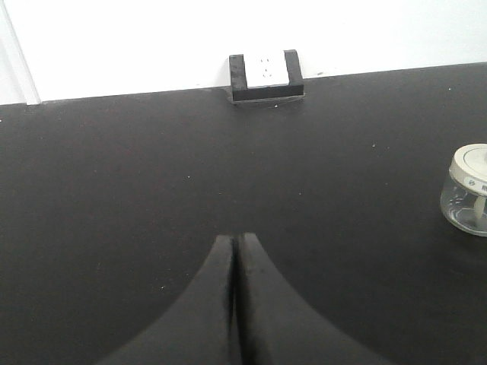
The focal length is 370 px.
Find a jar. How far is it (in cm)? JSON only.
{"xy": [464, 194], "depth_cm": 40.1}
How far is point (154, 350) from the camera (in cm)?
6.0
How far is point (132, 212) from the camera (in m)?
0.49
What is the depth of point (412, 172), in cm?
52.3
